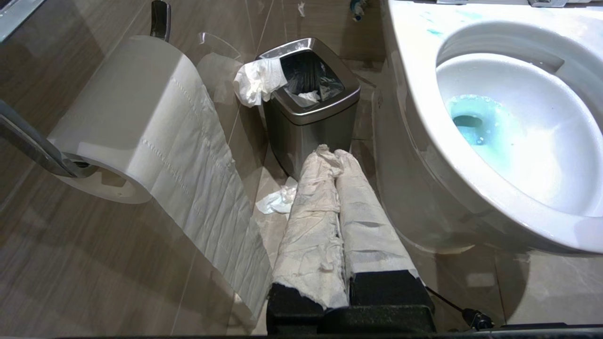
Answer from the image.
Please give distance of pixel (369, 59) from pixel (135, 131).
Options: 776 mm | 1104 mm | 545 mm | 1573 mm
1104 mm
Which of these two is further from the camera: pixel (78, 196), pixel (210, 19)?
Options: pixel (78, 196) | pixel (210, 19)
pixel (210, 19)
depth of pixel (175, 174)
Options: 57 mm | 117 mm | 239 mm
239 mm
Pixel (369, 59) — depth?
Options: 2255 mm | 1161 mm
1161 mm
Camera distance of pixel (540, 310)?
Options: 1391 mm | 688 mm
688 mm
